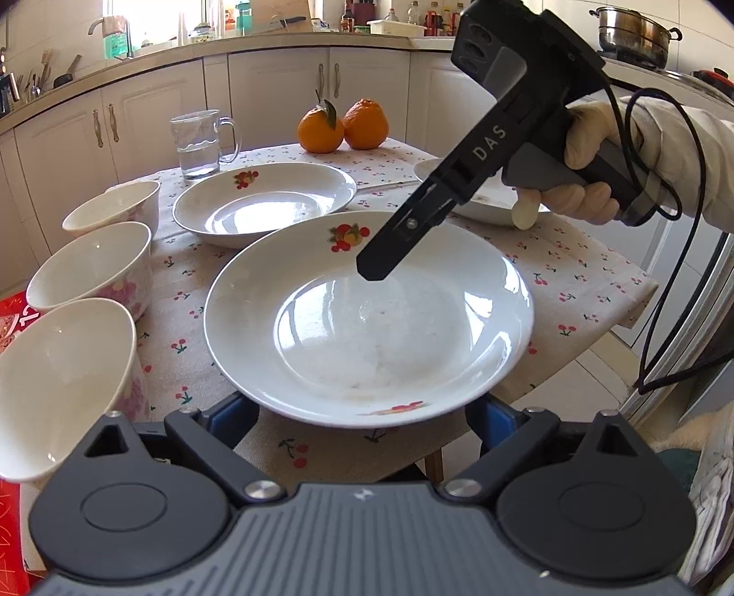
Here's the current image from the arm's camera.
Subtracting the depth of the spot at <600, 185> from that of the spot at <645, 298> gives nine centimetres.
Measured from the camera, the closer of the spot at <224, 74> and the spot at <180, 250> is the spot at <180, 250>.
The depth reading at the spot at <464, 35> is fifteen centimetres.
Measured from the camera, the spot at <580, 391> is eighty centimetres away.
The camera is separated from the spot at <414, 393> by fifteen centimetres.
